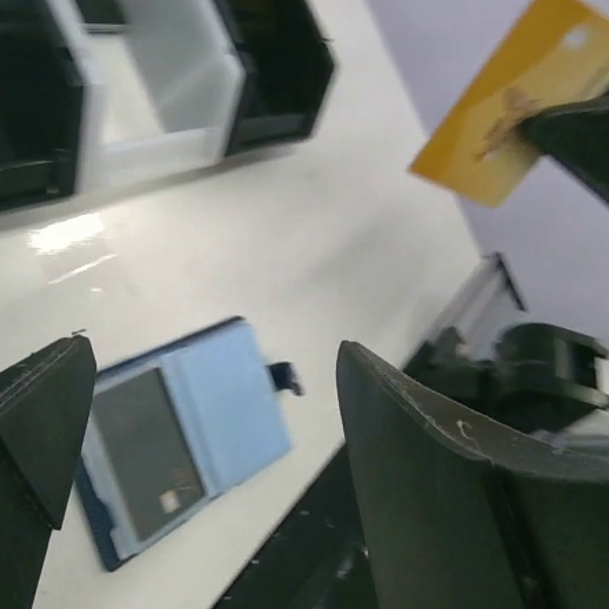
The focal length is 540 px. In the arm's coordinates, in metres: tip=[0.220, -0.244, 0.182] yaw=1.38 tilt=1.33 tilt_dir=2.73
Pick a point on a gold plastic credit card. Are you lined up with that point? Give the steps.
Gold plastic credit card: at (562, 51)
Going straight down, the gripper lands at: (2, 408)
Error right in the image ≈ 0.107 m
Error up in the image ≈ 0.119 m
Image right, in the arm's axes = (cos(yaw), sin(yaw)) = (cos(1.38), sin(1.38)) = (0.190, 0.982)
Image up, in the arm's axes = (-sin(yaw), cos(yaw)) = (-0.982, 0.190)
Move = error right * image right + error up * image up = 0.107 * (0.190, 0.982) + 0.119 * (-0.982, 0.190) = (-0.097, 0.128) m
Goal = tip + move = (0.220, -0.244) + (-0.097, 0.128) = (0.123, -0.116) m
Length of the move = sqrt((-0.097)^2 + 0.128^2) = 0.161 m
Lined up (within 0.02 m)? 0.161 >= 0.02, so no
